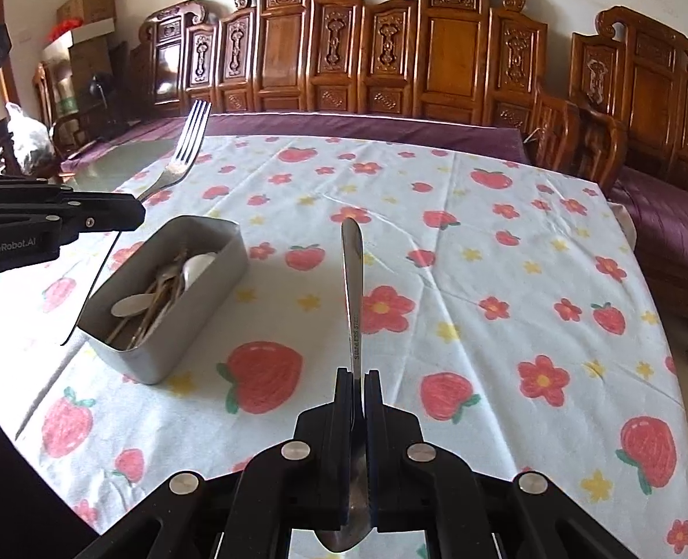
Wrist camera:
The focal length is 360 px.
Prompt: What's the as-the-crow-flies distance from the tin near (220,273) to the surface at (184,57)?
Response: 170.7 centimeters

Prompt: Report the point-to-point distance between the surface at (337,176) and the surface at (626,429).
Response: 56.4 centimeters

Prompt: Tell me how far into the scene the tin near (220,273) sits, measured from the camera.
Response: 37.4 centimeters

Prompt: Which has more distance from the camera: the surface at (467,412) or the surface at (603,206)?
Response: the surface at (603,206)

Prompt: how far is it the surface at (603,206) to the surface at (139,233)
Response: 82.9 centimeters

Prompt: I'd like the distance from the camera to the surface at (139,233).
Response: 51.9 centimeters

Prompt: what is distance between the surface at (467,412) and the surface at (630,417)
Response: 17.7 centimeters

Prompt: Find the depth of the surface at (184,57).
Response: 144.2 centimeters

